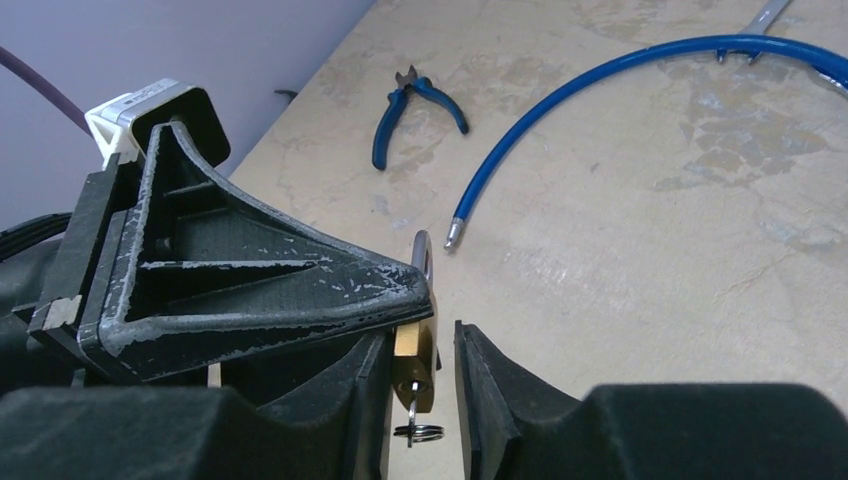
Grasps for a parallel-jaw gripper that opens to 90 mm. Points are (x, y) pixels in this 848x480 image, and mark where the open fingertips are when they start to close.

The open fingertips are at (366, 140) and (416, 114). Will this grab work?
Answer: Yes

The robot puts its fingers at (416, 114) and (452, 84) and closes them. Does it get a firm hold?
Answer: Yes

